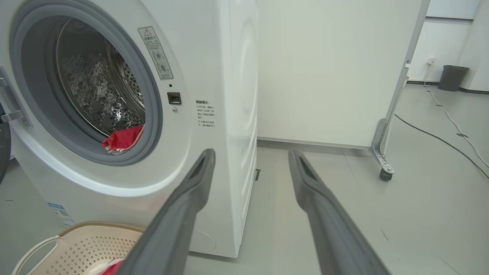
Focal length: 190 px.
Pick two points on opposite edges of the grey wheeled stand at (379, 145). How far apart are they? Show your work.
Physical size: about 25.1 cm
Edges: (377, 126), (384, 180)
Size in the image = sqrt((384 - 377)^2 + (180 - 126)^2) = 54 px
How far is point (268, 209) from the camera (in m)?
0.684
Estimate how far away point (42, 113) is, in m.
0.383
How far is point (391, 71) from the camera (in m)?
0.741
